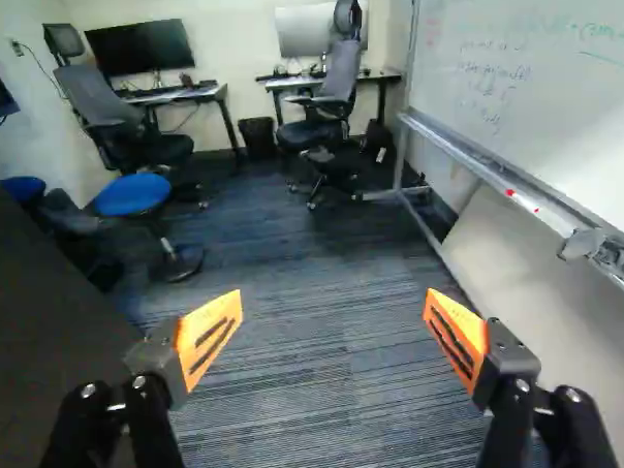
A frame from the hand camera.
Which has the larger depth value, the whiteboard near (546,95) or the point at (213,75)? point at (213,75)
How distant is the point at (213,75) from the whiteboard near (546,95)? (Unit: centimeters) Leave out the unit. 281.0
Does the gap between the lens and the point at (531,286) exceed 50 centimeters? yes
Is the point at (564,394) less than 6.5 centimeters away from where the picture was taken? no
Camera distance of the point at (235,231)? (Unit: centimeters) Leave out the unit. 185.3
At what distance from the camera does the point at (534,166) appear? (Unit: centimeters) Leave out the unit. 71.4
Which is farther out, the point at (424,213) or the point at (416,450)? point at (424,213)
